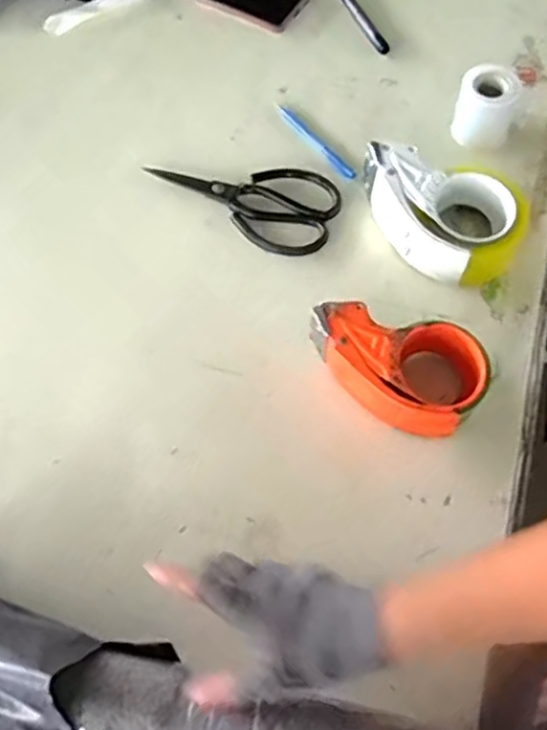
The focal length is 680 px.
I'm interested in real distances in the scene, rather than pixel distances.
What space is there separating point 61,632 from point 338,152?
53.6 cm

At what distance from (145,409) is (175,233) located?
19.2cm

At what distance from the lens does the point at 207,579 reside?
0.48 m

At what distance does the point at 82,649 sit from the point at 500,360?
0.42 meters

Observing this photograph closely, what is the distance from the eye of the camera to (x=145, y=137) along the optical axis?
0.75 metres

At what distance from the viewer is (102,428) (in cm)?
61.8

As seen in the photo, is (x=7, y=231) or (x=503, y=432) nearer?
(x=503, y=432)

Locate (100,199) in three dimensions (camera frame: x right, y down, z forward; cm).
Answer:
(-18.2, -17.5, 72.2)

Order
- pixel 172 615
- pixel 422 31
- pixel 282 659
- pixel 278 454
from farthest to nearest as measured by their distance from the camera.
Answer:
1. pixel 422 31
2. pixel 278 454
3. pixel 172 615
4. pixel 282 659

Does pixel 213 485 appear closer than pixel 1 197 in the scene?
Yes

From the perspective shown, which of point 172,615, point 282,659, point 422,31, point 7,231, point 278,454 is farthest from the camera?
point 422,31

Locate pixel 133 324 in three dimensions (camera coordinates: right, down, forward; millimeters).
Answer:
(-134, -39, 659)

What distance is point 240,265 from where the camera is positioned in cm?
68.3

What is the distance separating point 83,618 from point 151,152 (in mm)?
473

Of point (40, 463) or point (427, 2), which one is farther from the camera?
point (427, 2)

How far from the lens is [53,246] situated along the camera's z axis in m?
0.70

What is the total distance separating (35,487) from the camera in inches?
23.43

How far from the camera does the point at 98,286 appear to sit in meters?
0.68

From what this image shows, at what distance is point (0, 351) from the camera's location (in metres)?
0.65

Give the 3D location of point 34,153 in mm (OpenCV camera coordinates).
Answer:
(-260, -231, 749)

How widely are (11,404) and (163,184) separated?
10.78 inches

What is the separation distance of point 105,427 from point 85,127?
352 millimetres

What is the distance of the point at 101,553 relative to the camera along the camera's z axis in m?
0.57
